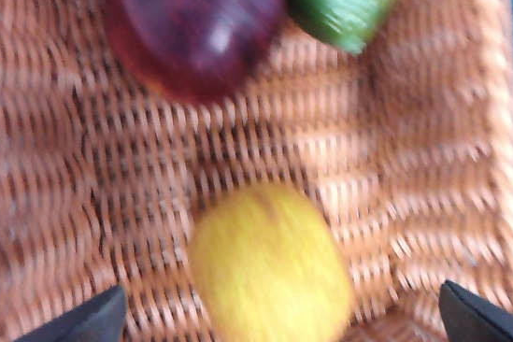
Question: Should you shift left or right to be lined up with the dark red-purple fruit at (196, 25)?
Answer: left

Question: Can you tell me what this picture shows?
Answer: A slightly blurry view from above shows a yellow fruit, a shiny dark purple-red round item and part of a green item in a woven basket, with two dark gripper tips at the lower edges.

Question: In which direction and by how much should the end effector translate sideways to align with the yellowish fruit at (269, 276) (centimetres)? Just the number. Positive means right.
Answer: -0.6

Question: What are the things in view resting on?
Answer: They are resting in a brown woven wicker basket.

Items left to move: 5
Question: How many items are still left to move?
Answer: 5 items

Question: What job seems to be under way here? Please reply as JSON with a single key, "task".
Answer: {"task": "possibly picking up produce from, or placing it in, a woven basket with a gripper"}

